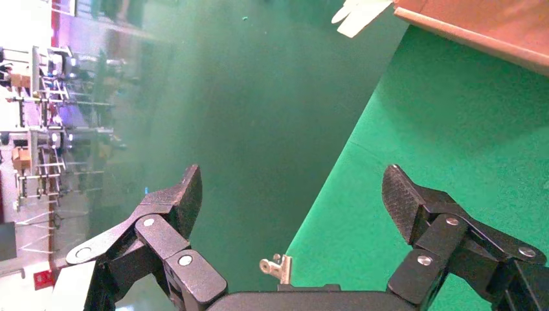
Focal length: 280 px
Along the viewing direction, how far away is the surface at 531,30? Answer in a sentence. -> The depth at the surface at 531,30 is 245 mm.
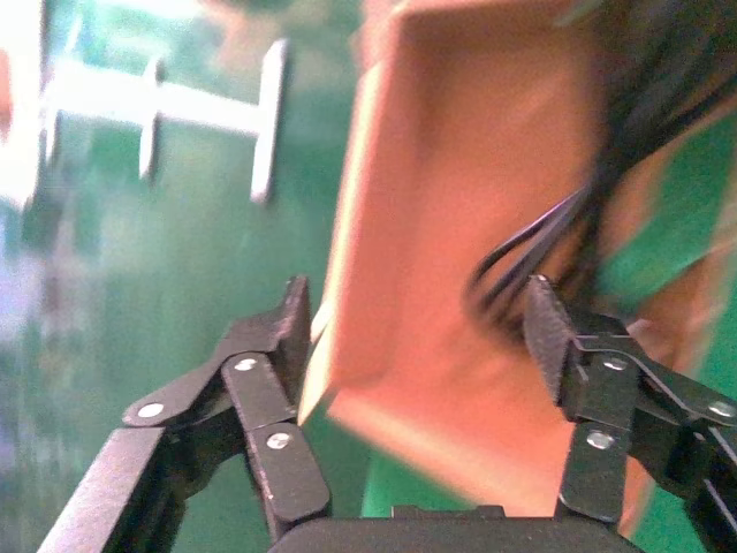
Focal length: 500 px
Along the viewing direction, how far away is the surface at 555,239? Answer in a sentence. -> The depth at the surface at 555,239 is 254 mm.
